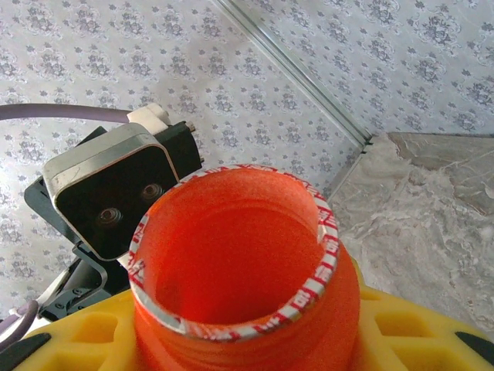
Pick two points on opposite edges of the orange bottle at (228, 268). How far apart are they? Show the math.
Actual size ≈ 4.8 cm
Endpoints: (130, 268), (353, 268)
Apparent size = 353 − 130 = 223 px
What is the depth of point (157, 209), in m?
0.071
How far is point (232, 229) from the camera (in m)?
0.088
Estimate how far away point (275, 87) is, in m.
0.766
